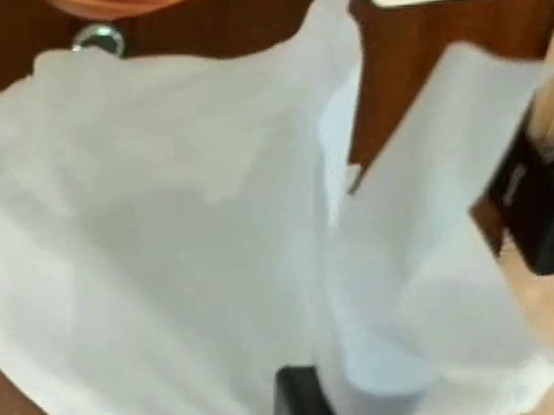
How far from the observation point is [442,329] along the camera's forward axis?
0.152 m

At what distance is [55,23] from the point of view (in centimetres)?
37.6

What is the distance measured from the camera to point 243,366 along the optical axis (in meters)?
0.158

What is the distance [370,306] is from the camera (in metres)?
0.151

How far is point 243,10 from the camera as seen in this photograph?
397 mm

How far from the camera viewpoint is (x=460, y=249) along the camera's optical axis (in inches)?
6.00

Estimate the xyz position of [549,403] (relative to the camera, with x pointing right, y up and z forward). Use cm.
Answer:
(17.3, -12.8, 66.7)

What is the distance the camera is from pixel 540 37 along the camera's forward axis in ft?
1.474

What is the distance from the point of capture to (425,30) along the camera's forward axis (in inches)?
16.98

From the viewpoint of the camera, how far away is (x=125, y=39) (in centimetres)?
38.8
